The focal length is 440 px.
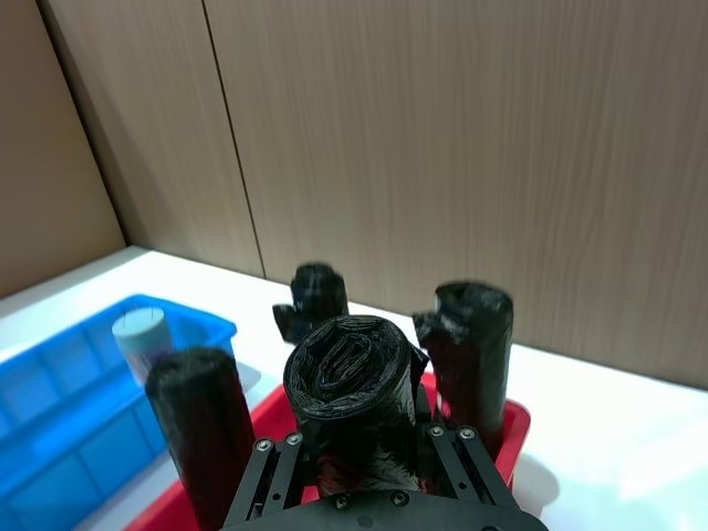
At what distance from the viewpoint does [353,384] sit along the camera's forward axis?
0.389 ft

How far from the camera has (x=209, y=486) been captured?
233 mm

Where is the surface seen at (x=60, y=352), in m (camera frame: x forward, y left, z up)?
(0.451, 0.305, -0.090)

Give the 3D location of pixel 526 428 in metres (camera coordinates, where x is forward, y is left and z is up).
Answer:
(0.279, -0.112, -0.105)

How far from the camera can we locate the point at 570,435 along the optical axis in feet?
1.168

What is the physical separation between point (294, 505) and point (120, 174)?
82.1 cm

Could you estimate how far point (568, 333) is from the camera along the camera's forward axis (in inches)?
16.92

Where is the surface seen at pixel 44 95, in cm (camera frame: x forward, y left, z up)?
(71.9, 51.2, 28.4)

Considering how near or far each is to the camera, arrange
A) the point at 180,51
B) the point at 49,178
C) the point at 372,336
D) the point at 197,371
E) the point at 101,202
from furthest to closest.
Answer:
the point at 101,202 > the point at 49,178 > the point at 180,51 > the point at 197,371 > the point at 372,336

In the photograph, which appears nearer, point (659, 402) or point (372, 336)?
point (372, 336)

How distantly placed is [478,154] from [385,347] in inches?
12.80

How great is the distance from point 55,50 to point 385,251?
2.220 ft

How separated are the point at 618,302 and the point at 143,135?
0.702 meters

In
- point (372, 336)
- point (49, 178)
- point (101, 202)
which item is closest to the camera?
point (372, 336)

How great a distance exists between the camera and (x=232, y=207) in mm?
652

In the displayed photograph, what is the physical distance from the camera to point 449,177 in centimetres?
43.2

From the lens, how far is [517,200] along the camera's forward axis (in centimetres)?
40.3

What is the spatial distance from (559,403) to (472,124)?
0.867 ft

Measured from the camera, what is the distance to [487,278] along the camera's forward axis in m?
0.456

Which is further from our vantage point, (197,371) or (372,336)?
(197,371)

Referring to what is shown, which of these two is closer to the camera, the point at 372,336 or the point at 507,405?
the point at 372,336

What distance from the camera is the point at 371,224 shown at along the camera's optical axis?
515mm

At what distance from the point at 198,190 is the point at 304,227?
0.711ft
